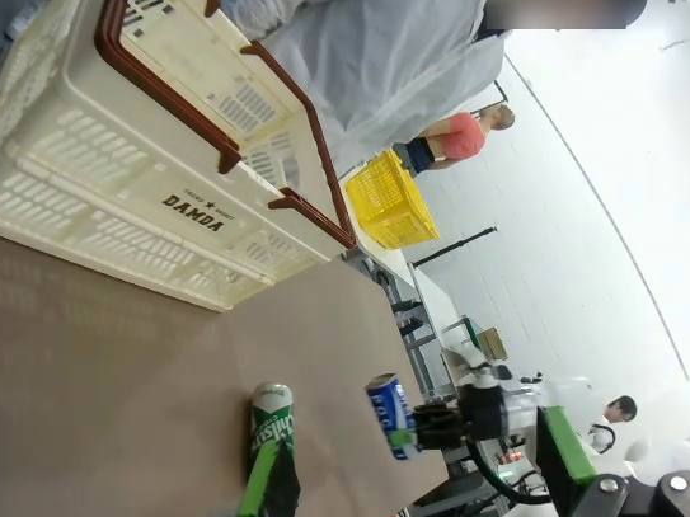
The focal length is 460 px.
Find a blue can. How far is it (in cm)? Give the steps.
Position in the image: (386, 394)
Edges: (380, 423), (411, 410)
Apparent size = √((411 - 380)² + (423 - 410)²) = 34 px
Real size ≈ 5.0 cm
Depth = focal length · real size / apparent size = 460 · 5.0 / 34 = 67.6 cm
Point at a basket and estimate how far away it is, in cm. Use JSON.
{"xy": [389, 203], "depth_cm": 153.1}
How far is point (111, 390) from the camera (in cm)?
35.4
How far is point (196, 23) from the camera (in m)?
0.423
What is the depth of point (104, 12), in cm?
20.8
